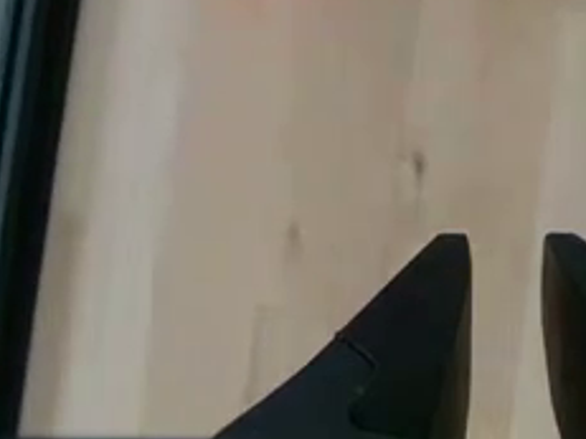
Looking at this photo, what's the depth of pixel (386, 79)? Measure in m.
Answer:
around 0.255 m
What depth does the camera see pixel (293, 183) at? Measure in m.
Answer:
around 0.278 m
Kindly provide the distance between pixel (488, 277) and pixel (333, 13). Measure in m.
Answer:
around 0.101 m
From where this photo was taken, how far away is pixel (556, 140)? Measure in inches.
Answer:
around 8.7 in
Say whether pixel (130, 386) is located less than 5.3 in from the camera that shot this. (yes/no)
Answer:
no
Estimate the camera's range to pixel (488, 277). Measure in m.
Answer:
around 0.233 m
